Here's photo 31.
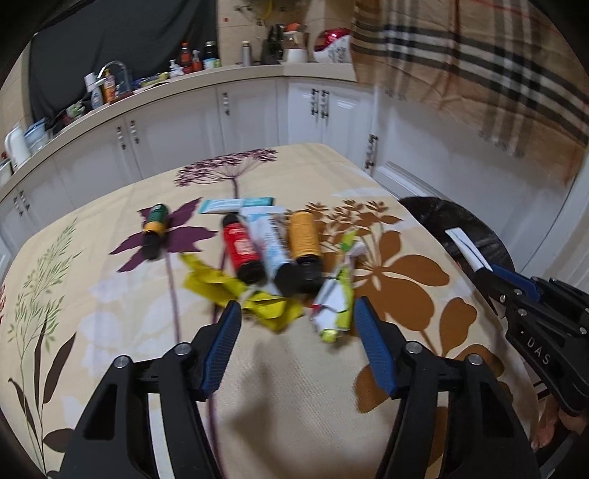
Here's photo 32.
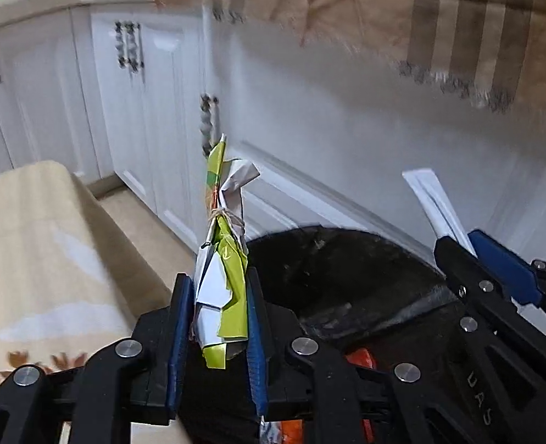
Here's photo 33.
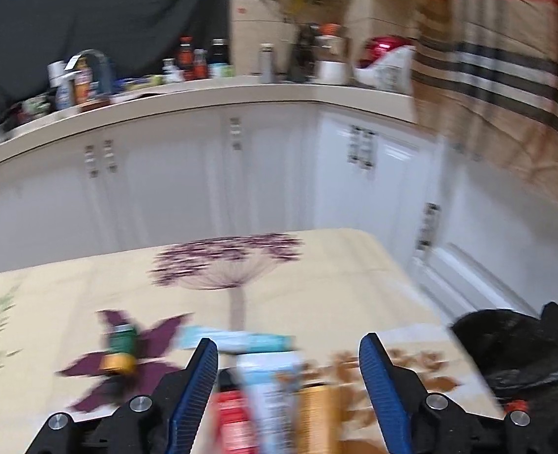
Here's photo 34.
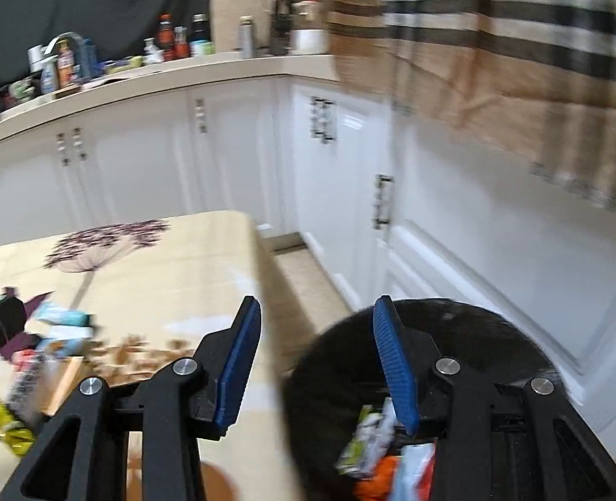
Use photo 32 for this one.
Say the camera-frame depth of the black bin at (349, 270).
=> 13.6 inches
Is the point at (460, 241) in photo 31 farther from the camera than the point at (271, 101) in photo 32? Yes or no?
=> No
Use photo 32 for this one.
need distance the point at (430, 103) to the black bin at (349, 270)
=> 7.5 inches
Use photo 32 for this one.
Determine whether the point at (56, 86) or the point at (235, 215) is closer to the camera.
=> The point at (235, 215)
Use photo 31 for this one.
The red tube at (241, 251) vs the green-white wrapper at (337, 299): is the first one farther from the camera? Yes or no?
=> Yes
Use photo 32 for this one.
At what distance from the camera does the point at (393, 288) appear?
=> 12.9 inches
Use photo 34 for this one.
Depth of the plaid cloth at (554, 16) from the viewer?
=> 6.3 inches
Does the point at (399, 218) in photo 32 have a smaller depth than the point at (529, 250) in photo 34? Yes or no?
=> No
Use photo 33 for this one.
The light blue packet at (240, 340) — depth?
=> 8.5 inches
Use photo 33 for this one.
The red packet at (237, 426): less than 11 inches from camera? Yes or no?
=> Yes
